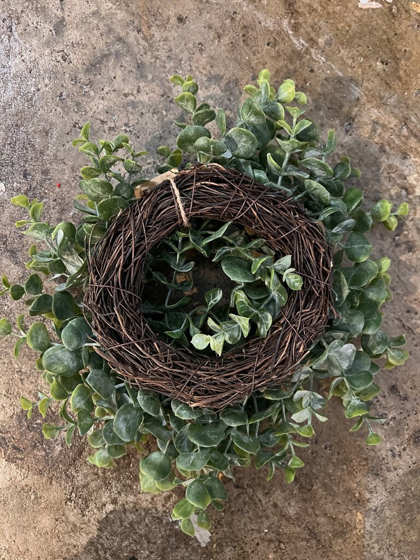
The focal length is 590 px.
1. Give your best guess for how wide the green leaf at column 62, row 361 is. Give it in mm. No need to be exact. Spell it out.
twenty millimetres
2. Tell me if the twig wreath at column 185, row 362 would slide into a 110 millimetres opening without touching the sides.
no
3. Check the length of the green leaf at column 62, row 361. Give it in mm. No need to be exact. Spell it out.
twenty-nine millimetres
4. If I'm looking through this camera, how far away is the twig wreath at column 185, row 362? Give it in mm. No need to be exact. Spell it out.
four hundred six millimetres
